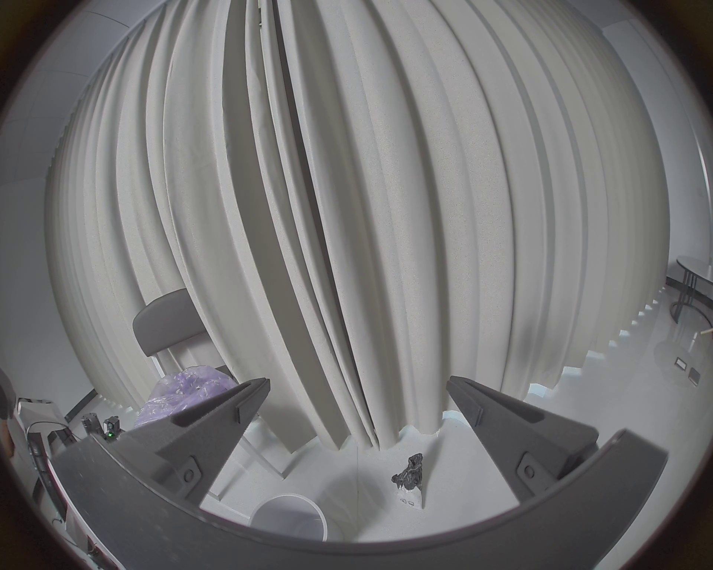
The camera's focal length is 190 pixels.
Q: Estimate the real-world distance between the surface at column 335, row 212 and the surface at column 402, row 161. A rough figure will do. Answer in a sentence.
A: The direct distance between the surface at column 335, row 212 and the surface at column 402, row 161 works out to 0.19 m.
Q: From the camera's point of view, which is nearer: the surface at column 406, row 444 or the surface at column 414, row 186? Answer in a sentence.
A: Measured from the camera, the closer of the surface at column 406, row 444 and the surface at column 414, row 186 is the surface at column 414, row 186.
Q: is the camera less than 0.2 m away from the surface at column 402, row 161
A: no
